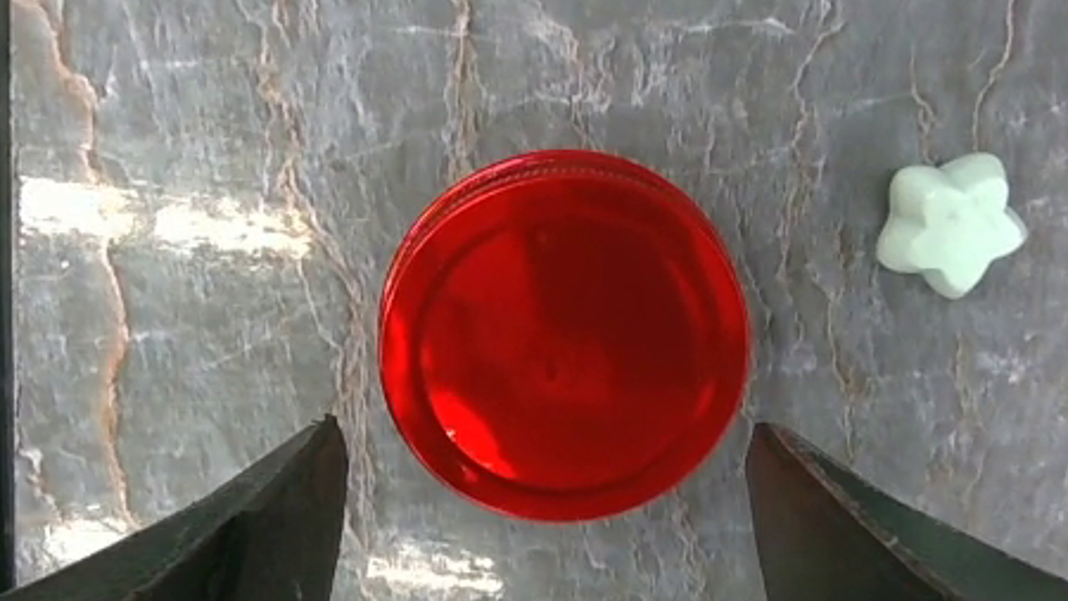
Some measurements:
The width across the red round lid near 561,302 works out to 6cm.
